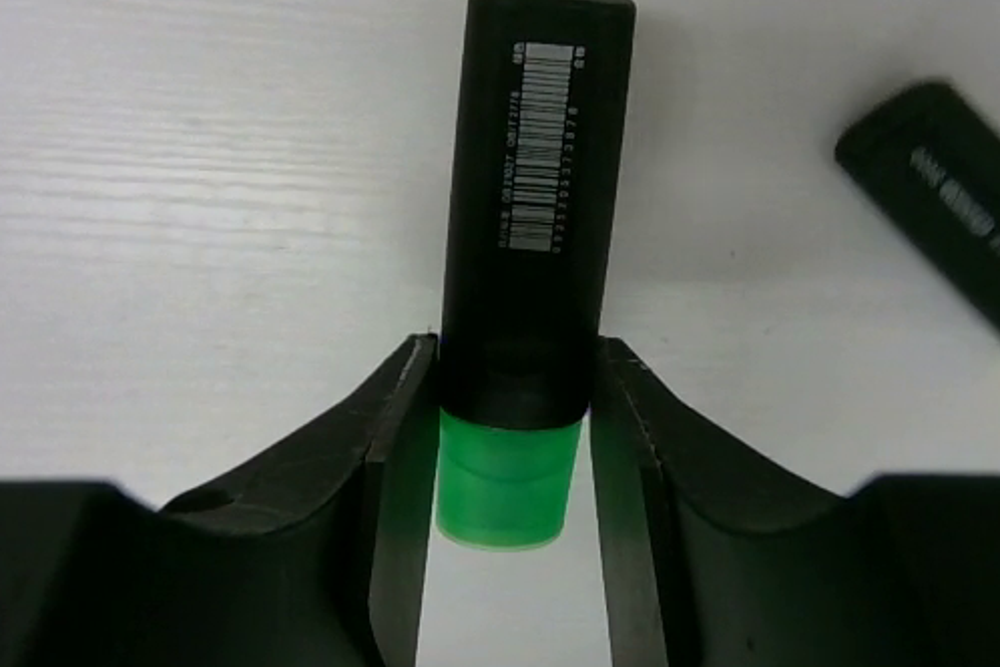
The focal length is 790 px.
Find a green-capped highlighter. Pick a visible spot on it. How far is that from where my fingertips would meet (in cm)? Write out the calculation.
Where the fingertips would meet: at (513, 354), depth ≈ 14.9 cm
Green-capped highlighter: at (549, 47), depth ≈ 10.9 cm
Forward = object depth - fingertip depth = 10.9 - 14.9 = -4.0 cm
Right of the fingertips ≈ 0.5 cm
Down from the fingertips ≈ -4.8 cm
Distance = √(forward² + right² + down²) = √((-4.0)² + 0.5² + (-4.8)²) = 6.3 cm
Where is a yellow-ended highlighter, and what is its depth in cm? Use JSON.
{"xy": [924, 155], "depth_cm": 14.5}
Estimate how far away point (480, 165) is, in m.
0.117
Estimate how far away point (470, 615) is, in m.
0.214
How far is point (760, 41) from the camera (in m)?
0.146
